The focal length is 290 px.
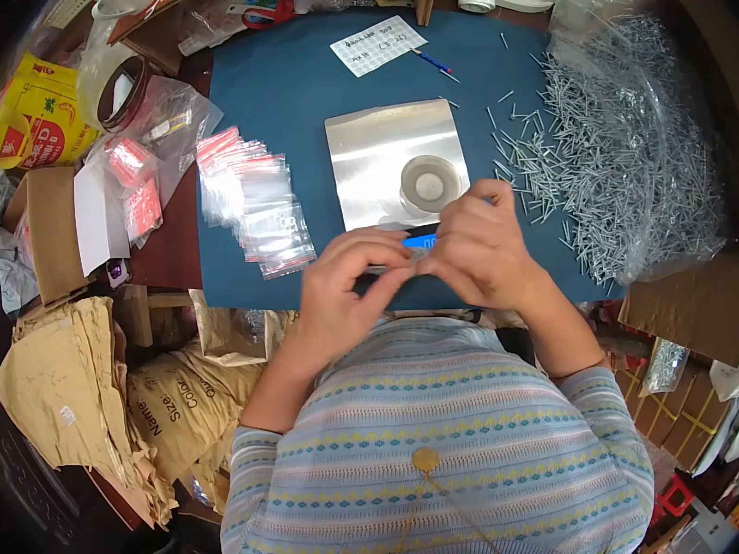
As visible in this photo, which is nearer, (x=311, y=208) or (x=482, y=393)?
(x=482, y=393)

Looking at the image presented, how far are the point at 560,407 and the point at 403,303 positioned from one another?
0.822 ft

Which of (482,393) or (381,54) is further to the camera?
(381,54)

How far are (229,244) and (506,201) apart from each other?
0.360 meters

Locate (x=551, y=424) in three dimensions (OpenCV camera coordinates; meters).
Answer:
(0.138, 0.115, 0.164)

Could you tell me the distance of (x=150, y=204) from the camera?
355mm

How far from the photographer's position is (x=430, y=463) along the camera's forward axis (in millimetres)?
165

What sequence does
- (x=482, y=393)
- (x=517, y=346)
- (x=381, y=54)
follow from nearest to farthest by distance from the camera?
(x=482, y=393) → (x=381, y=54) → (x=517, y=346)

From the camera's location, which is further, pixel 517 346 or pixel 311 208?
pixel 517 346

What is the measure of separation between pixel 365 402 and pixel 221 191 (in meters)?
0.340

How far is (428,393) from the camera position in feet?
0.676

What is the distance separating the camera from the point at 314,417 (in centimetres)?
21.0

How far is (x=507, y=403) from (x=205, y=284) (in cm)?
42.4

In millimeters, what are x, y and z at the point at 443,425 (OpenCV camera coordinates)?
(53, 110, 184)

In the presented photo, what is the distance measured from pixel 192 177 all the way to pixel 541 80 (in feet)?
1.892

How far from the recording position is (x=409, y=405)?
0.200 metres

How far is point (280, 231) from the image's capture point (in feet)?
1.204

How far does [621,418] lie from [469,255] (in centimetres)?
23.4

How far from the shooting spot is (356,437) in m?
0.184

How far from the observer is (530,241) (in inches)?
14.19

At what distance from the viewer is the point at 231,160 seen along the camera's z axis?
1.133ft

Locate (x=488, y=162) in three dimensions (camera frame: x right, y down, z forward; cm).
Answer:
(16.1, -15.7, 34.2)

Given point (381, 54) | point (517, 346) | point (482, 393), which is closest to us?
point (482, 393)
